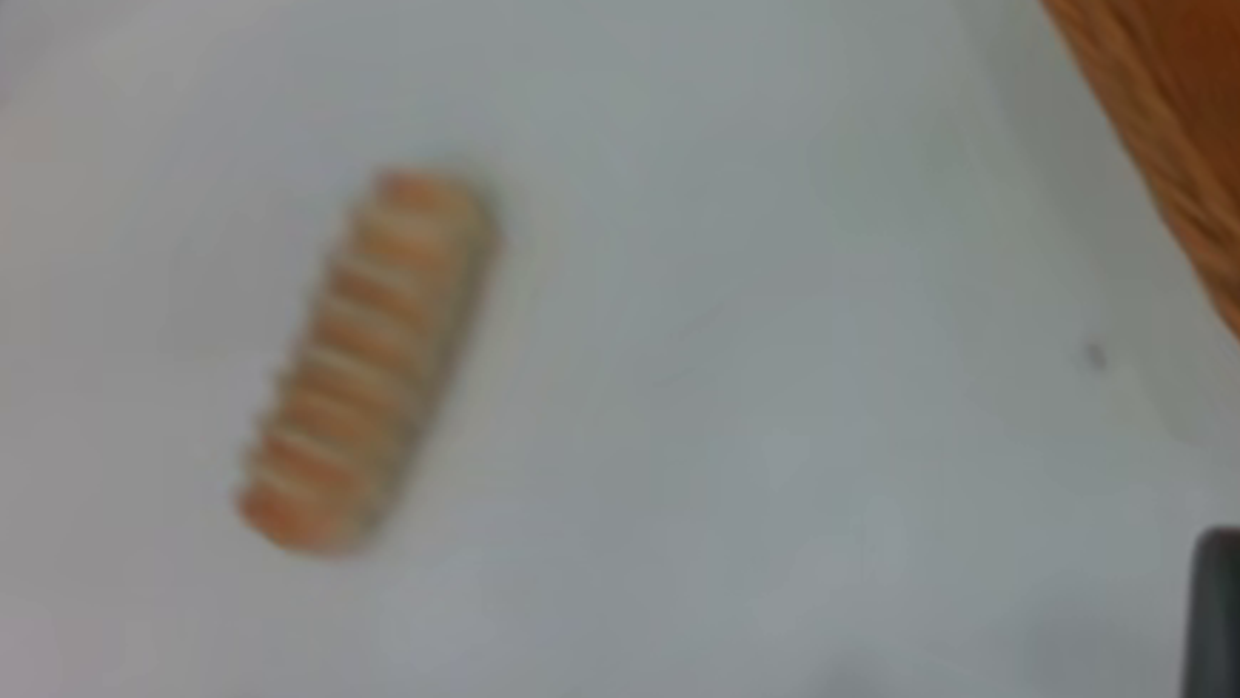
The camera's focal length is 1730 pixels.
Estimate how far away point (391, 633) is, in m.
0.63
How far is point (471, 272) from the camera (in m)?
0.65
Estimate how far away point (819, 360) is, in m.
0.54
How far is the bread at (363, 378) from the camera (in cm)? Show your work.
True size: about 14.4 cm
Endpoints: (293, 551), (449, 169)
Size in the image = sqrt((449 - 293)^2 + (551 - 169)^2) = 413 px
Distance = focal length * true size / size in the image = 1730 * 14.4 / 413 = 60.3 cm
